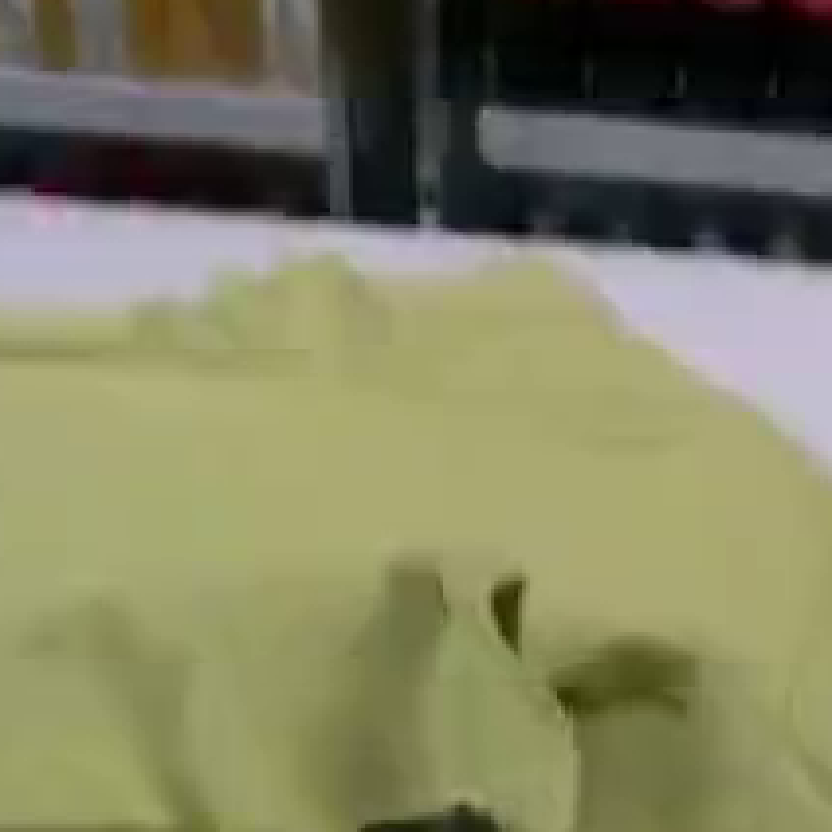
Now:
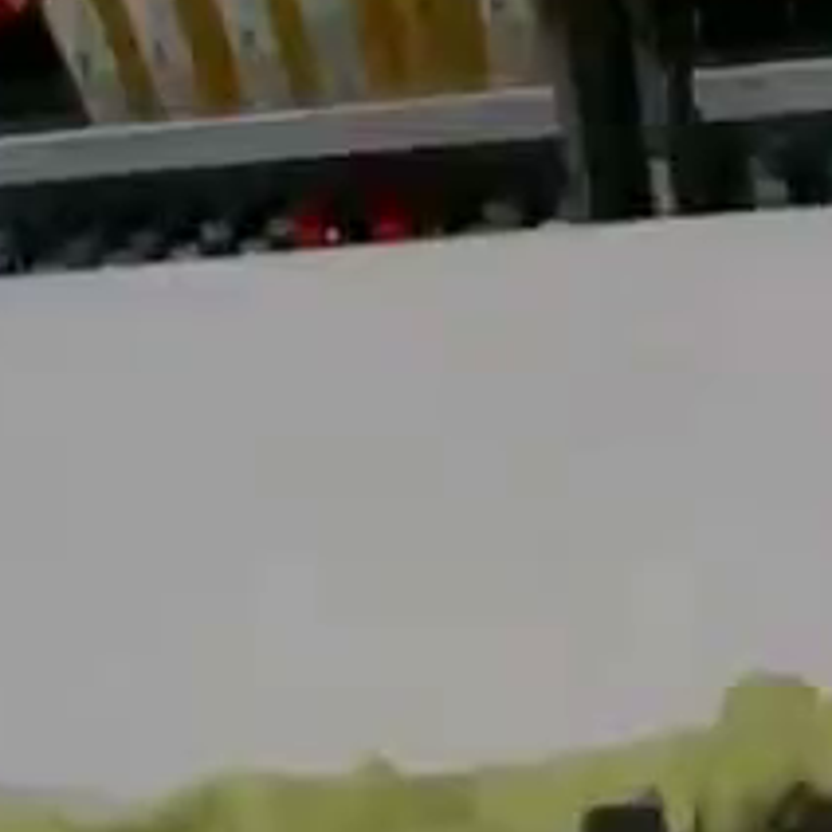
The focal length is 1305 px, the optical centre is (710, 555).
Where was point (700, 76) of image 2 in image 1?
[487, 116]
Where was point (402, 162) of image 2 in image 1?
[161, 153]
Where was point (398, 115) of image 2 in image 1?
[155, 98]
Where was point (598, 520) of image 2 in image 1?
[212, 525]
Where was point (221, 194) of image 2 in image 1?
out of view
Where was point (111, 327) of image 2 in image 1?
out of view
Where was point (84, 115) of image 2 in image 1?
out of view
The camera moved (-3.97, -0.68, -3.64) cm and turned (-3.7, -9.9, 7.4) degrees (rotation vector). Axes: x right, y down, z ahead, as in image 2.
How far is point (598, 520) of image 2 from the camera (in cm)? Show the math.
Match in image 1: (212, 525)
Lens distortion: small
Without the rotation = (212, 525) rotated by (3.7, 9.9, -7.4) degrees = (450, 491)
Disparity in x = 450 - 598 = -148 px
Pixels from centre = 450 - 710 = -260 px
Depth = (focal length * move right - pixels from centre * move ahead) / disparity = (1305 * (-3.97) - (-260) * (-3.64)) / (-148) = (-5180.85 - 946.4) / (-148) = -6127.25 / (-148) = 41.4 cm
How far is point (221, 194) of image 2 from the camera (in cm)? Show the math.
Match in image 1: out of view, so can't triangulate
Depth by eye ≈ 134.4 cm
